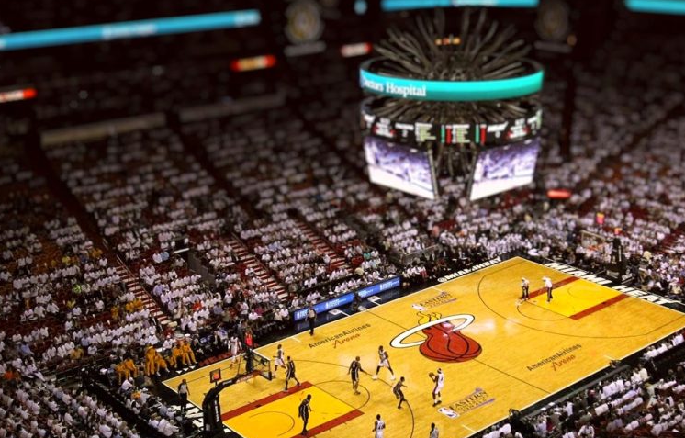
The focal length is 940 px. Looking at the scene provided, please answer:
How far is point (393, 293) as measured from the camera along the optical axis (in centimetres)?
3837

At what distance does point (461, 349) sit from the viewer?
33.4 metres

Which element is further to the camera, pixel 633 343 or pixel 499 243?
pixel 499 243

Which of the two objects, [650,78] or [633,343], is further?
[650,78]

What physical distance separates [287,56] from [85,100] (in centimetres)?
1223

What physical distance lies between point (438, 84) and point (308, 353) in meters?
12.2

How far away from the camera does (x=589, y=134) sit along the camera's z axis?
176 feet

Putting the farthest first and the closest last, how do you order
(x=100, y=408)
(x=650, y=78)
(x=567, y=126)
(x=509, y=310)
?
(x=650, y=78)
(x=567, y=126)
(x=509, y=310)
(x=100, y=408)

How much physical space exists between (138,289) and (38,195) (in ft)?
30.9

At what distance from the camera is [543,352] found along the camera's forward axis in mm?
32938

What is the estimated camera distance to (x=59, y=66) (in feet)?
170

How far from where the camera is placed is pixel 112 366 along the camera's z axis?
106ft

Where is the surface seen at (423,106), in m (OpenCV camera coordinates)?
(3.56, -4.94, 41.34)

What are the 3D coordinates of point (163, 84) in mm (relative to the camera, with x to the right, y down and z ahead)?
(-10120, -7602, 54413)

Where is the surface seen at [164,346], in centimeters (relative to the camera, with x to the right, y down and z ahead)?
(-621, 447, 3324)

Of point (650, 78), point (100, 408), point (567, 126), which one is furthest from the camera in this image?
point (650, 78)

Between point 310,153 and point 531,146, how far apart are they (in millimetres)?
13570

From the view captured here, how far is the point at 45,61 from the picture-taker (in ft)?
169

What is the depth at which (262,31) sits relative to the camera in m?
56.6

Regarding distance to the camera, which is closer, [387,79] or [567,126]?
[387,79]

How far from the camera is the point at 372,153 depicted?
42.5m

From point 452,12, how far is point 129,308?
103 feet

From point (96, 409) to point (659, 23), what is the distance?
51.4 meters
